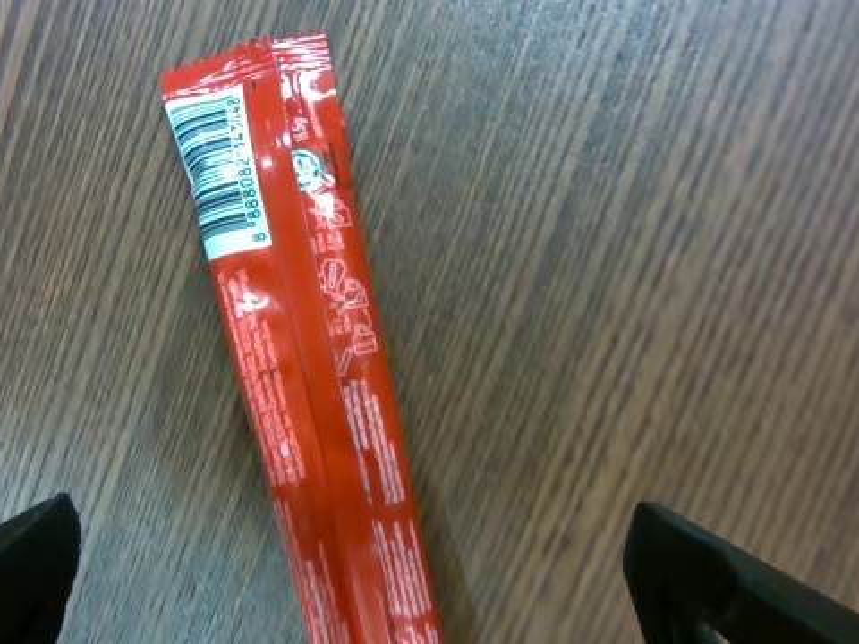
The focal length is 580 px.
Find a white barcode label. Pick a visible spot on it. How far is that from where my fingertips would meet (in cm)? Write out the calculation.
Where the fingertips would meet: at (351, 533), depth ≈ 9.5 cm
White barcode label: at (208, 117), depth ≈ 10.9 cm
Forward = object depth - fingertip depth = 10.9 - 9.5 = 1.4 cm
Right of the fingertips ≈ -2.7 cm
Down from the fingertips ≈ -7.3 cm
Total distance = sqrt(forward^2 + right^2 + down^2) = sqrt(1.4^2 + (-2.7)^2 + (-7.3)^2) = 7.9 cm
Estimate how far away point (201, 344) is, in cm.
11.9
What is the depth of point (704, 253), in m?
0.111
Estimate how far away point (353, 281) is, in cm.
10.8
